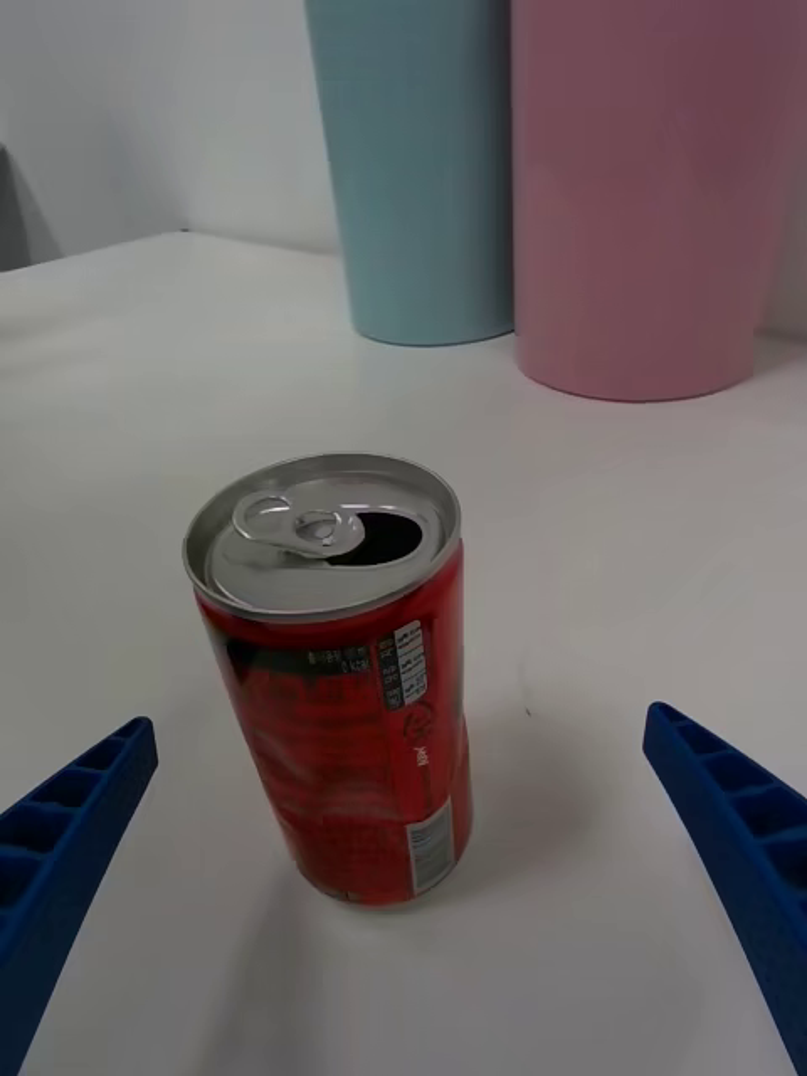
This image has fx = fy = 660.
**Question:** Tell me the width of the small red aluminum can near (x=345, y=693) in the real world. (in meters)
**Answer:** About 0.047 m across.

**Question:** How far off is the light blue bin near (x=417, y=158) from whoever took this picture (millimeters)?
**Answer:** 411 mm or so.

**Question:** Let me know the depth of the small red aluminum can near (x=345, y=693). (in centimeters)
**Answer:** About 11.4 cm from the camera.

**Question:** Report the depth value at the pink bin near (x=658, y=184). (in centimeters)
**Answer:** Somewhere near 31.6 cm.

